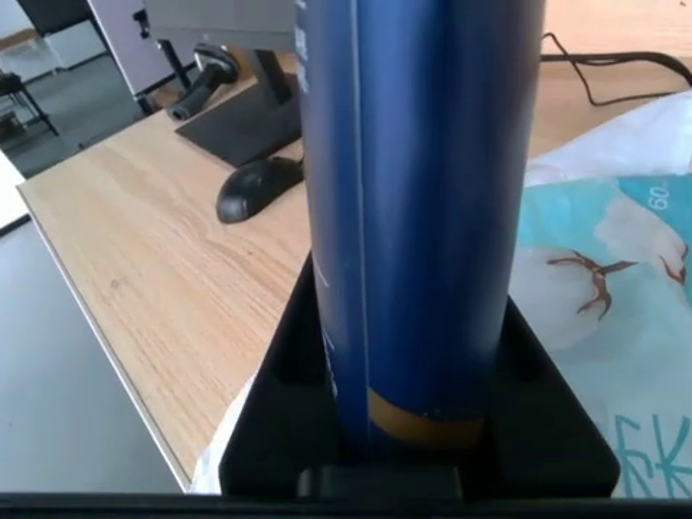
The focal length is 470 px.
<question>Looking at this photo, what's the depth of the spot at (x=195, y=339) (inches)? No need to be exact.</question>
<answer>12 in.</answer>
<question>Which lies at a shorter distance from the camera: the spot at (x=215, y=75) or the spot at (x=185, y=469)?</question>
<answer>The spot at (x=185, y=469).</answer>
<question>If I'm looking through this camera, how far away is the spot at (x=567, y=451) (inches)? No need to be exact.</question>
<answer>3 in.</answer>
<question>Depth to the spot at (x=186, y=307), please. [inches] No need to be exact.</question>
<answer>13 in.</answer>
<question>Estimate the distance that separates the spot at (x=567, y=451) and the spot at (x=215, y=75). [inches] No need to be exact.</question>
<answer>31 in.</answer>
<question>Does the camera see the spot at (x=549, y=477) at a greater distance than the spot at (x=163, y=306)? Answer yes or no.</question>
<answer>No.</answer>
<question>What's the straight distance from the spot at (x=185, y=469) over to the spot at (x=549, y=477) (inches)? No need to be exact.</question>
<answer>9 in.</answer>
